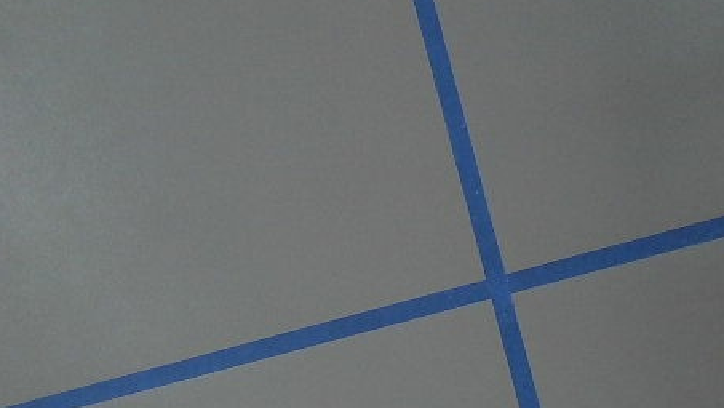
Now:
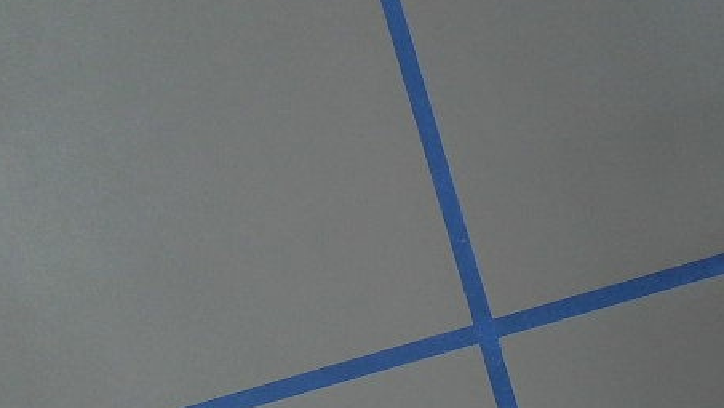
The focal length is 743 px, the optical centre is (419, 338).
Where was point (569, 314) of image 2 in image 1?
[585, 270]
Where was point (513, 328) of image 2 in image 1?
[527, 284]
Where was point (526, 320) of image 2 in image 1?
[541, 276]
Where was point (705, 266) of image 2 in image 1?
out of view
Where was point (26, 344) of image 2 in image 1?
[21, 291]
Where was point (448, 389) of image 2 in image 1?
[458, 345]
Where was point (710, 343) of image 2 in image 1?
out of view
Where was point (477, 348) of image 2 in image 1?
[489, 303]
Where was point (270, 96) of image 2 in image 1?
[280, 37]
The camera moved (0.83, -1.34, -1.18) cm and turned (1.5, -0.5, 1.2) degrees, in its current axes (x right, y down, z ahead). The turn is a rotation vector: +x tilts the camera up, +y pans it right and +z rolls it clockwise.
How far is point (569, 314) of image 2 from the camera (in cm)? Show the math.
In image 1: (585, 270)
Lens distortion: small
Without the rotation = (585, 270) rotated by (-1.5, 0.5, -1.2) degrees = (590, 286)
Parallax in y = 286 - 314 = -28 px
Pixels from centre = 286 - 338 = -52 px
Depth = (focal length · move down - pixels from centre · move ahead) / parallax = (743 · (-1.34) - (-52) · (-1.18)) / (-28) = (-995.62 - 61.36) / (-28) = -1056.98 / (-28) = 37.7 cm
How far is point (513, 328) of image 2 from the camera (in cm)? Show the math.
In image 1: (527, 284)
Lens distortion: small
Without the rotation = (527, 284) rotated by (-1.5, 0.5, -1.2) degrees = (532, 301)
Parallax in y = 301 - 328 = -27 px
Pixels from centre = 301 - 338 = -37 px
Depth = (focal length · move down - pixels from centre · move ahead) / parallax = (743 · (-1.34) - (-37) · (-1.18)) / (-27) = (-995.62 - 43.66) / (-27) = -1039.28 / (-27) = 38.5 cm
